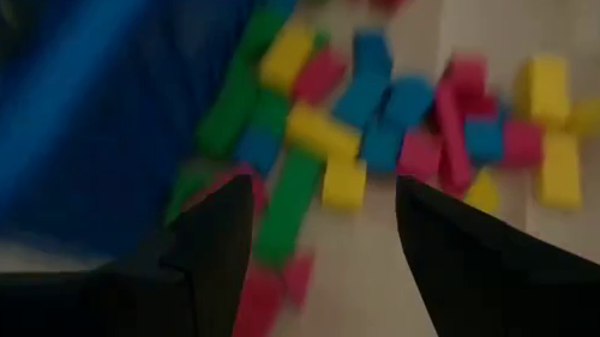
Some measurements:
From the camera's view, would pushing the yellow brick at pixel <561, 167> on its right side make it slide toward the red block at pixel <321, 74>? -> yes
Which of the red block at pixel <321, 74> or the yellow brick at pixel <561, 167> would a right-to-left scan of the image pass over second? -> the red block
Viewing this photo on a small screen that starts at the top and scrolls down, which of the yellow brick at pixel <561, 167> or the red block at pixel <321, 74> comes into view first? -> the red block
